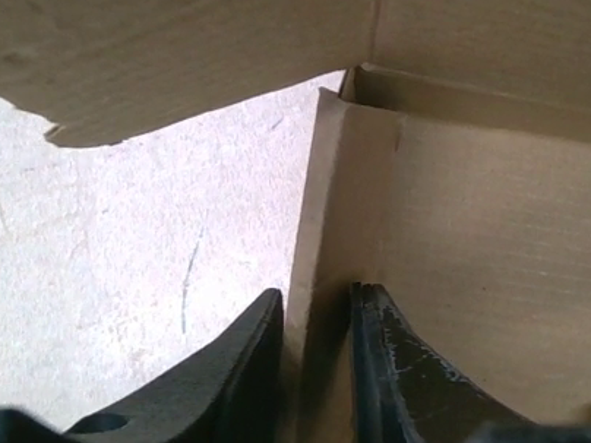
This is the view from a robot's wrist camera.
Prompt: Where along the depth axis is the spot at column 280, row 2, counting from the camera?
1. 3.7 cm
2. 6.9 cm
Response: 2

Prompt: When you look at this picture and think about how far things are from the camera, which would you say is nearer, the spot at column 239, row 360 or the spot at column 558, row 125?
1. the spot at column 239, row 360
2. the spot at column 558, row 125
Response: 1

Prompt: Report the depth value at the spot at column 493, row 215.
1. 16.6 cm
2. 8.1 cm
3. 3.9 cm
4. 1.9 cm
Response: 1

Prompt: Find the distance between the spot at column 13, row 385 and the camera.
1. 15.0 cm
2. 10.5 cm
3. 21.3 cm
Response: 3

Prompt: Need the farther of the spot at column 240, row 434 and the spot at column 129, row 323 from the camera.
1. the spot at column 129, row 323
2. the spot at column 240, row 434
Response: 1

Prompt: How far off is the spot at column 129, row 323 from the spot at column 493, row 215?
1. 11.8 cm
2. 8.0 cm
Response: 1

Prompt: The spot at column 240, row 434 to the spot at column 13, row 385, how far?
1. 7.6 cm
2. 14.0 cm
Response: 2

